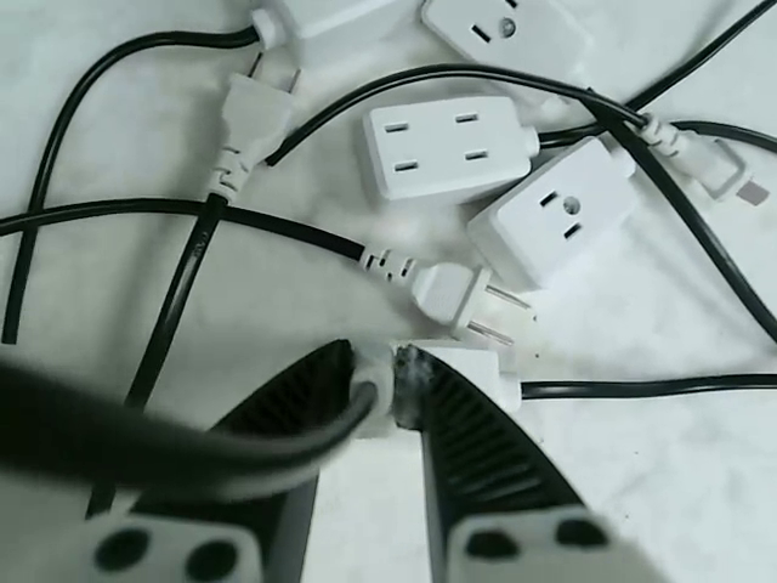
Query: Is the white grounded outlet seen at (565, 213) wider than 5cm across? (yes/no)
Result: No
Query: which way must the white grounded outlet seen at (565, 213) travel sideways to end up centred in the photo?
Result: Left
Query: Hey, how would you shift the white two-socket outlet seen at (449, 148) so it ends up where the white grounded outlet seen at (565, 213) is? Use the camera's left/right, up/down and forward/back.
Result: Right by 3.8cm; down by 1.8cm; forward by 0.9cm
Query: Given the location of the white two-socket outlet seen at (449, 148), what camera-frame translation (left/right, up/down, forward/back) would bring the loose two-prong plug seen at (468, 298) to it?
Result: Left by 0.7cm; up by 4.5cm; back by 0.9cm
